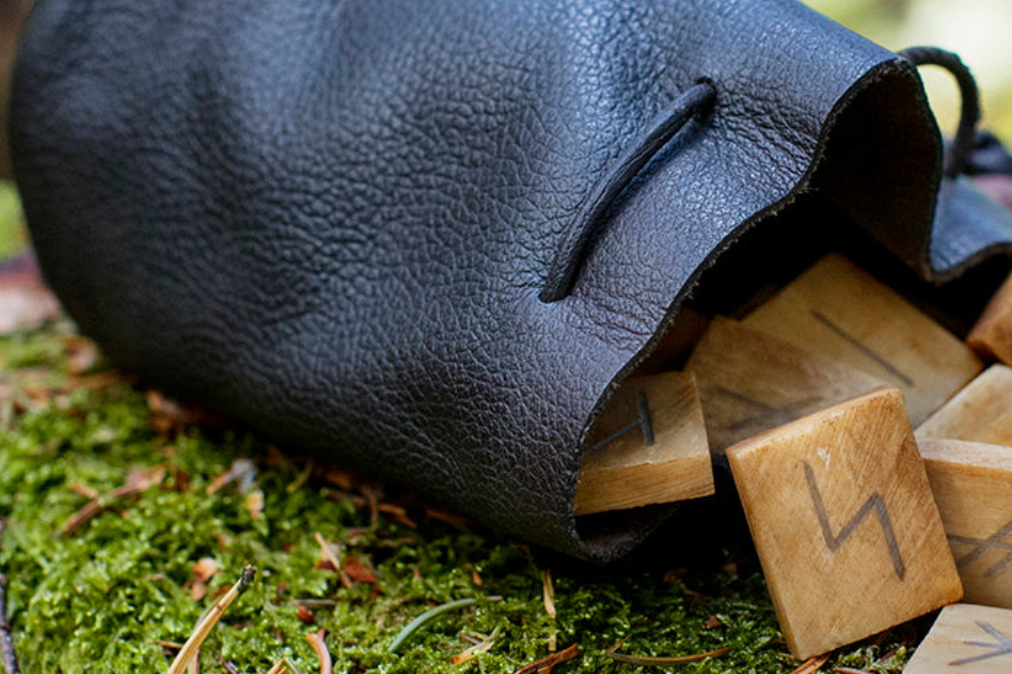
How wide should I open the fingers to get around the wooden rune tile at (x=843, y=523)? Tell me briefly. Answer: 2.0 centimetres or so.
